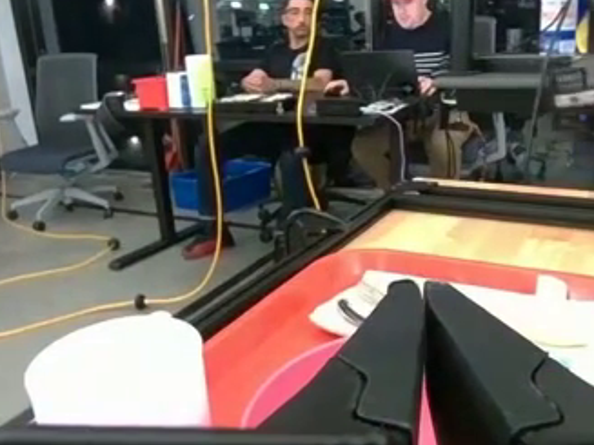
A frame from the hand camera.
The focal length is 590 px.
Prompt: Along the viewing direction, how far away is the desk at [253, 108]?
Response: roughly 7 ft

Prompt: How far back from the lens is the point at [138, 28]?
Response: roughly 14 ft

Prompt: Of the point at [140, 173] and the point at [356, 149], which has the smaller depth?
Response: the point at [356, 149]

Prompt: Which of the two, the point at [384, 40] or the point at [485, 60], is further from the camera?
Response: the point at [384, 40]

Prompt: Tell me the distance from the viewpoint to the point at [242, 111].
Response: roughly 8 ft

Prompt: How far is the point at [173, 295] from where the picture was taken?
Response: roughly 8 ft

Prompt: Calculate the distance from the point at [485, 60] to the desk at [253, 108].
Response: roughly 4 ft

